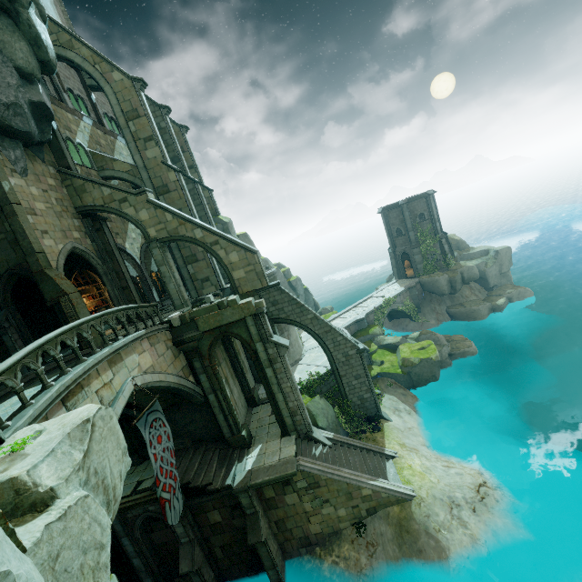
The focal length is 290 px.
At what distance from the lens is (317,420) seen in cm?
1798

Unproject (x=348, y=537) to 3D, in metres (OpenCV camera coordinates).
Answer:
(2.80, 11.97, 14.11)

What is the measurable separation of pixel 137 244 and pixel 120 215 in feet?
19.8

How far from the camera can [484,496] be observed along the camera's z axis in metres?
14.2

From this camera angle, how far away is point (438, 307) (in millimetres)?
34750

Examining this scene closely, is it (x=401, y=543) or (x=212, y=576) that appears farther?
(x=212, y=576)

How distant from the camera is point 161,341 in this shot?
13.8 metres

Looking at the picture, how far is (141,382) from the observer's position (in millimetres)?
11281

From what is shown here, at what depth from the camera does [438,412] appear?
21719 millimetres

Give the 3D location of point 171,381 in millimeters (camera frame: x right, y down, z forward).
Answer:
(-5451, 4125, 13266)

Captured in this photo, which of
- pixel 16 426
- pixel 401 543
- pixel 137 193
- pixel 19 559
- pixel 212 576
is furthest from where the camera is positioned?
pixel 137 193

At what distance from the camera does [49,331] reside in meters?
19.5

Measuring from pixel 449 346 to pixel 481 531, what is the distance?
635 inches

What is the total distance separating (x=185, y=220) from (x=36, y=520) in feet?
51.2

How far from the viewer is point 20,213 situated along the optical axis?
45.7 feet

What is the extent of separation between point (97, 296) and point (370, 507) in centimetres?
2286

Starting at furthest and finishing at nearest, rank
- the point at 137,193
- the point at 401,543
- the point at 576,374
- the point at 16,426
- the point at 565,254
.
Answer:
the point at 565,254, the point at 576,374, the point at 137,193, the point at 401,543, the point at 16,426

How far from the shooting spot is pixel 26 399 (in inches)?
289

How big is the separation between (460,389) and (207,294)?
865 inches

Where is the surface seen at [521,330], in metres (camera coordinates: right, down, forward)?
(25.75, 4.42, 32.50)

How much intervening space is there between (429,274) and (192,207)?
28.4 m

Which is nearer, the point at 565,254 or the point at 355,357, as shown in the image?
the point at 355,357
